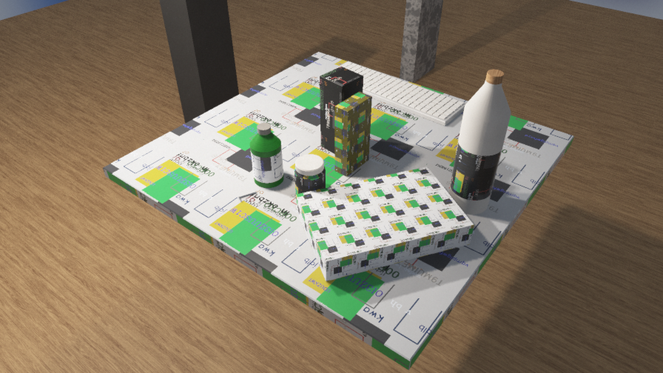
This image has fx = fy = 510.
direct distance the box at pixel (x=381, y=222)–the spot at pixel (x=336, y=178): 0.2 m
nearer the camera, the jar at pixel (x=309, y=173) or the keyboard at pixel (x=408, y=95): the jar
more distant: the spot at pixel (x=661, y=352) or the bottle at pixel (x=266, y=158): the spot at pixel (x=661, y=352)
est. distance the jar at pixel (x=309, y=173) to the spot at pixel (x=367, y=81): 0.6 m
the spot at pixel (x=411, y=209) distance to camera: 1.0 m
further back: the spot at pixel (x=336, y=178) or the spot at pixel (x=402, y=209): the spot at pixel (x=336, y=178)
